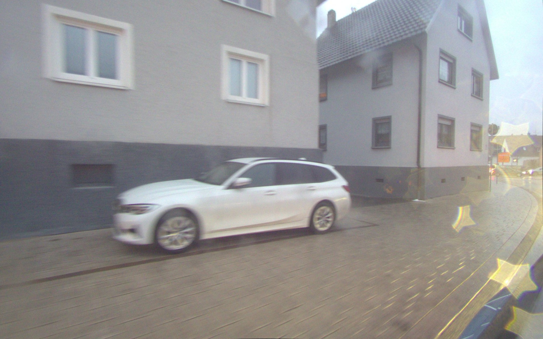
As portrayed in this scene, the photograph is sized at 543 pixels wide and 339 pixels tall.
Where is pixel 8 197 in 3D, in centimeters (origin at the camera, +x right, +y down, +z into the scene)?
(-440, 51, 475)

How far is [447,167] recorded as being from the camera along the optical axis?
12.5 metres

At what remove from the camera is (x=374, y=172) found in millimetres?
13374

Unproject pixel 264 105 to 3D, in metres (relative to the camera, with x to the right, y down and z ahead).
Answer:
(-0.08, -1.55, 7.46)

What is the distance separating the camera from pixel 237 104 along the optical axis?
274 inches

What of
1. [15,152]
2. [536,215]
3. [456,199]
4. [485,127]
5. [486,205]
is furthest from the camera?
[485,127]

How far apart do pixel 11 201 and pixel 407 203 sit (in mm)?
10624

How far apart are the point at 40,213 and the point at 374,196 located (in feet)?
39.4

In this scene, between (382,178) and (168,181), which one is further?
(382,178)

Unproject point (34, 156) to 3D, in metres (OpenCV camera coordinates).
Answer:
(-4.09, -0.16, 4.92)

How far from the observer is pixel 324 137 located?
54.0 feet

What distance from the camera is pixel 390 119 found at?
12946 millimetres

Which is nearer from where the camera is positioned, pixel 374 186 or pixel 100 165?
pixel 100 165

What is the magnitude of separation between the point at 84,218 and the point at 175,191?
7.78 ft

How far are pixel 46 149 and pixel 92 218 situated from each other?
56.0 inches

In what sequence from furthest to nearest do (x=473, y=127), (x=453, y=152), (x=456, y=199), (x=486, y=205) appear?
(x=473, y=127), (x=453, y=152), (x=456, y=199), (x=486, y=205)

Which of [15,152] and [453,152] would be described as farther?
[453,152]

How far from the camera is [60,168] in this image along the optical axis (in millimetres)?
5140

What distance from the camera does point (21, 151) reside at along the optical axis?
484 cm

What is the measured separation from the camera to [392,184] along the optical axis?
1263 cm

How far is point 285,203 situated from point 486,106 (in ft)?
54.3

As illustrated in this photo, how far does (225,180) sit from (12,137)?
3.72 meters

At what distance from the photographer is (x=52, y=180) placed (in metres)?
5.04
